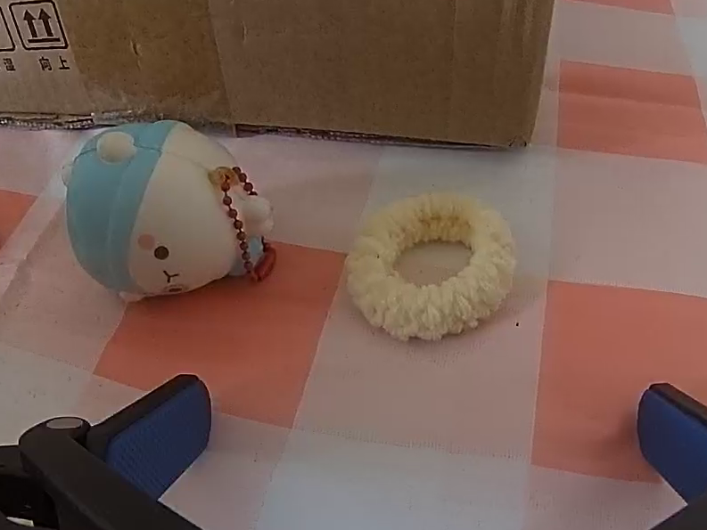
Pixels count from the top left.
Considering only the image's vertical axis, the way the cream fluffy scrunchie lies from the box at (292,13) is down.
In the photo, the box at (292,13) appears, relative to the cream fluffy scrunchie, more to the left.
